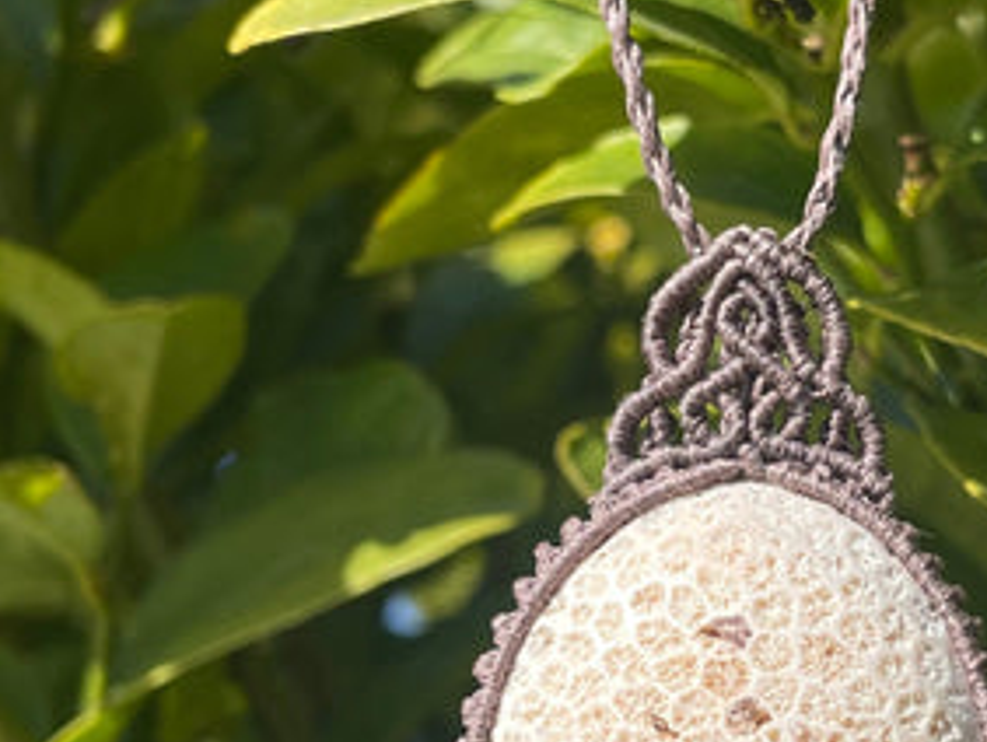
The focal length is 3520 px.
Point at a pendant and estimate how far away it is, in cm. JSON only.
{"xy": [733, 740], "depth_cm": 24.9}
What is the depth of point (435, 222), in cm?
31.5
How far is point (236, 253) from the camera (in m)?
0.361
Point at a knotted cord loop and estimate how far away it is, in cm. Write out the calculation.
Position in the image: (747, 372)
Opposite edges: (645, 341), (876, 421)
Apparent size = sqrt((876 - 645)**2 + (421 - 341)**2) = 244 px
Actual size ~ 1.9 cm
Distance = focal length * actual size / apparent size = 3520 * 1.9 / 244 = 27.4 cm
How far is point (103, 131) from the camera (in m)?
0.390
